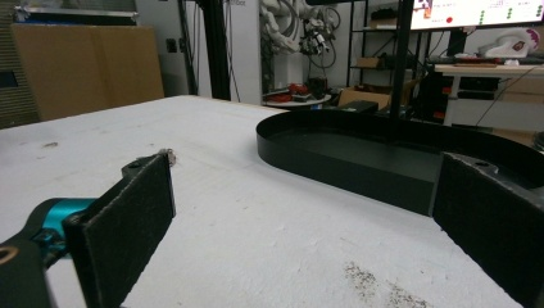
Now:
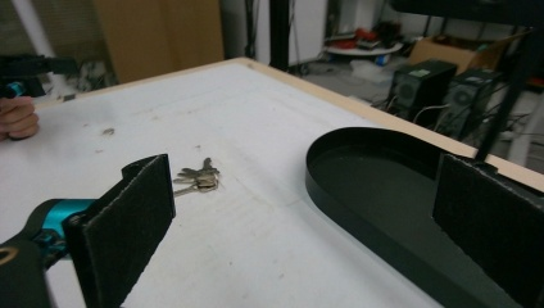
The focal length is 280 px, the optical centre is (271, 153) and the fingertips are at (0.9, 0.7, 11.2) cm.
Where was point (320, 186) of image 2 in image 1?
[276, 143]
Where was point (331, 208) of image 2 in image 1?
[286, 159]
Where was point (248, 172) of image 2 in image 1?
[203, 154]
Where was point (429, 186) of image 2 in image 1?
[364, 142]
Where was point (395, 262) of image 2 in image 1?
[346, 184]
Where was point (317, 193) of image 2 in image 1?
[273, 151]
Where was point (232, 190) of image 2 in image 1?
[189, 165]
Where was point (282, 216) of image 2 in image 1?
[240, 174]
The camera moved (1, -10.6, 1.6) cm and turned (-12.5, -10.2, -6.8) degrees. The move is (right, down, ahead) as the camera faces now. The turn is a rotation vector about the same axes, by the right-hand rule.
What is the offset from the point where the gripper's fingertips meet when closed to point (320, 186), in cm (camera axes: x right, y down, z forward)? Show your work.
Same point in image 1: (276, 143)
Lens distortion: small
Without the rotation = (276, 143) rotated by (12.5, 10.2, 6.8) degrees = (333, 83)
Disparity in y = 83 - 186 = -103 px
Pixels from centre = 83 - 153 = -70 px
Depth = (focal length * move down - pixels from centre * move ahead) / disparity = (280 * (-10.6) - (-70) * 1.6) / (-103) = (-2968 - (-112)) / (-103) = -2856 / (-103) = 27.7 cm
Right of the camera = (x - centre x) * depth / focal length = (320 - 271) * 27.7 / 280 = 4.8 cm
Down from the camera = (y - centre y) * depth / focal length = (186 - 153) * 27.7 / 280 = 3.3 cm
Offset = (right, down, depth) - fingertips = (4.8, 3.3, 27.7) - (0.9, 0.7, 11.2) = (3.9, 2.6, 16.5) cm
Between the fingers? no
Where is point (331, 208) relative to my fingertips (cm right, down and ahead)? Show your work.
Same point in image 1: (286, 159)
Lens distortion: small
Without the rotation = (286, 159) rotated by (12.5, 10.2, 6.8) degrees = (341, 101)
Disparity in y = 101 - 208 = -107 px
Pixels from centre = 101 - 153 = -52 px
Depth = (focal length * move down - pixels from centre * move ahead) / disparity = (280 * (-10.6) - (-52) * 1.6) / (-107) = (-2968 - (-83.2)) / (-107) = -2884.8 / (-107) = 27.0 cm
Right of the camera = (x - centre x) * depth / focal length = (331 - 271) * 27.0 / 280 = 5.8 cm
Down from the camera = (y - centre y) * depth / focal length = (208 - 153) * 27.0 / 280 = 5.3 cm
Offset = (right, down, depth) - fingertips = (5.8, 5.3, 27.0) - (0.9, 0.7, 11.2) = (4.9, 4.6, 15.8) cm
Between the fingers? no
